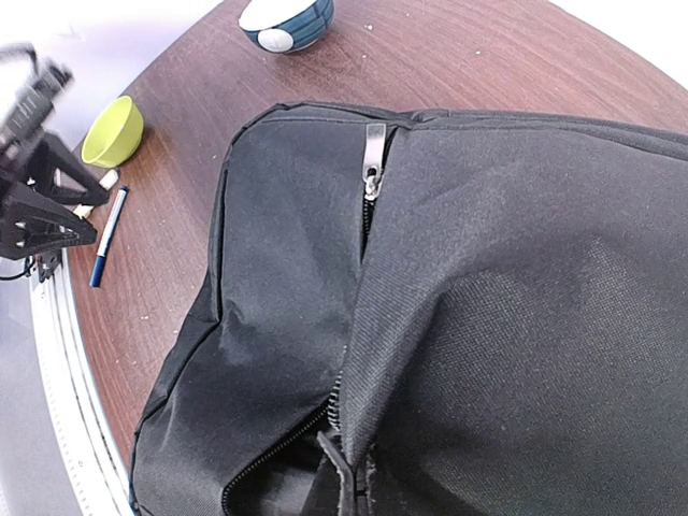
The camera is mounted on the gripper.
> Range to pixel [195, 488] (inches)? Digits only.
4.6
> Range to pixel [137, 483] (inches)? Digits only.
5.8
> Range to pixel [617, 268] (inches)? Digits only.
3.7
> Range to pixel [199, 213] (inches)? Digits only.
14.2
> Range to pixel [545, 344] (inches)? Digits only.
3.6
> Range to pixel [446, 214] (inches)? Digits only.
4.6
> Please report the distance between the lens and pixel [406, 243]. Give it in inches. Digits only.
4.5
